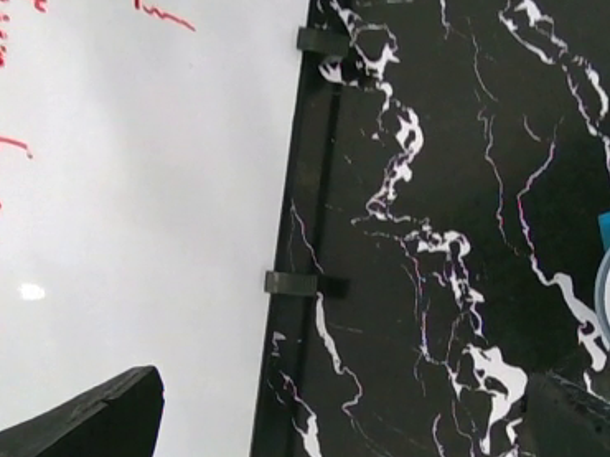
From this vantage point, how far off is the point at x=510, y=220? I need it in cm. Reply in plain English.

The z-distance from the camera to the point at x=510, y=220 is 34.2cm.

Give me the range from the camera to the point at x=295, y=236. I need it in cm. Reply in plain English.

From the lens, the point at x=295, y=236 is about 41.9cm away.

How much distance separates the camera from the point at x=366, y=162? I need it in cm. Reply in plain English.

The depth of the point at x=366, y=162 is 39.7cm.

What is the Euclidean distance between the point at x=295, y=236 and the point at x=325, y=70? I need it in cm. Reply in plain English.

The Euclidean distance from the point at x=295, y=236 to the point at x=325, y=70 measures 10.8cm.

how far the point at x=266, y=357 from the point at x=99, y=302
I need it in cm. Reply in plain English.

The point at x=99, y=302 lies at a distance from the point at x=266, y=357 of about 10.4cm.

What's the range from the camera to the point at x=431, y=256? I need it in cm. Reply in plain English.

Relative to the camera, the point at x=431, y=256 sits at a depth of 36.4cm.

the depth at the point at x=266, y=357? I need it in cm. Reply in plain English.

Measured from the camera, the point at x=266, y=357 is 39.3cm away.

